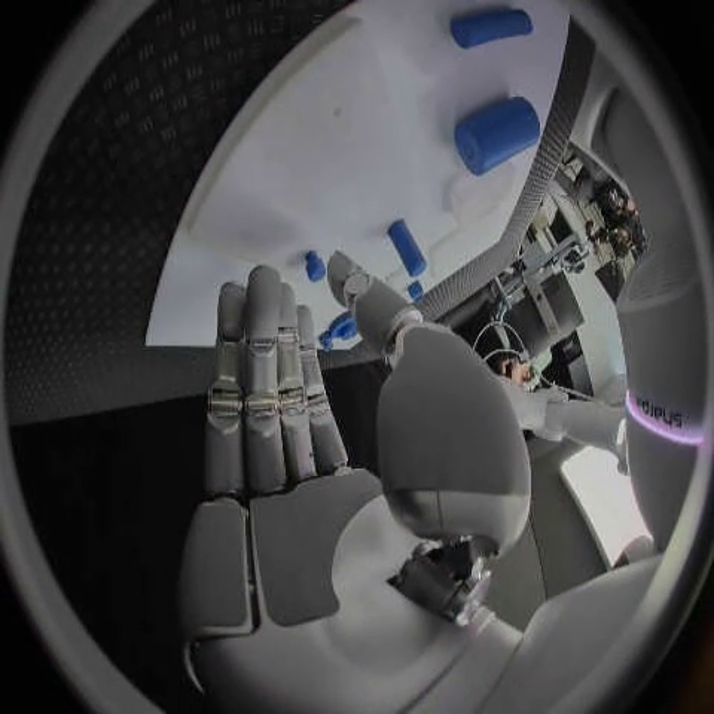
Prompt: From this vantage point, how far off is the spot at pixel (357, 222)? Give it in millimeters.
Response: Somewhere near 138 mm.

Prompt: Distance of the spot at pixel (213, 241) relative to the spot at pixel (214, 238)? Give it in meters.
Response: It's about 0.002 m.

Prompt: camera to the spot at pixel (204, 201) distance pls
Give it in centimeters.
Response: Somewhere near 6.7 cm.

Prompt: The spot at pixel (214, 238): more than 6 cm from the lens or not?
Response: yes

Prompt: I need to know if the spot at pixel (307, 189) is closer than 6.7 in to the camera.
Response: yes

